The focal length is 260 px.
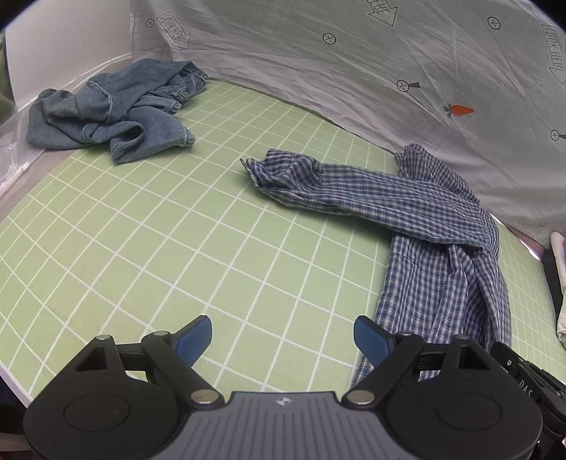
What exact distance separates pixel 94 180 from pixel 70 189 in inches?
1.51

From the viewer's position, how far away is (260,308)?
9.78 inches

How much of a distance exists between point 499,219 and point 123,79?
0.94m

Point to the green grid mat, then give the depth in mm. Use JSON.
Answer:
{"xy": [177, 230], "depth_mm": 271}

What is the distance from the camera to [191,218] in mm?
285

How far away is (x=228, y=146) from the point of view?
37.7 cm

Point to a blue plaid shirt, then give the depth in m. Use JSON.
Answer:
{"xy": [435, 226], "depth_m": 0.344}

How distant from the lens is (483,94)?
0.36 metres

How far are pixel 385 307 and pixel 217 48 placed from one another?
2.206 ft

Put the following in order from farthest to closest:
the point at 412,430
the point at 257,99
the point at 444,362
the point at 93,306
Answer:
the point at 257,99 → the point at 93,306 → the point at 444,362 → the point at 412,430

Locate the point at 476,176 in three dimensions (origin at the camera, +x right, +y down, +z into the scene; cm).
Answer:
(47.6, -21.5, 51.6)

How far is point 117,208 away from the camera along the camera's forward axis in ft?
0.87

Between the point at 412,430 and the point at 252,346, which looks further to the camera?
the point at 252,346

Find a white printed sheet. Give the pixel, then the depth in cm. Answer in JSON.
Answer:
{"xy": [354, 71], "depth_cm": 45.6}

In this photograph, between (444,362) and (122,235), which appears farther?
(122,235)

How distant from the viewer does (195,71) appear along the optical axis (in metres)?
0.47

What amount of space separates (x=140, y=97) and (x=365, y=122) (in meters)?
0.47

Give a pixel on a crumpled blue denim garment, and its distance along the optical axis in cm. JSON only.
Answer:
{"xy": [113, 110], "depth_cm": 29.5}

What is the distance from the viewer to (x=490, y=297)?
29.5 centimetres

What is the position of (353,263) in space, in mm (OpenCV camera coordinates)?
(80, 1, 309)

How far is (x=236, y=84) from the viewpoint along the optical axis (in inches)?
20.56
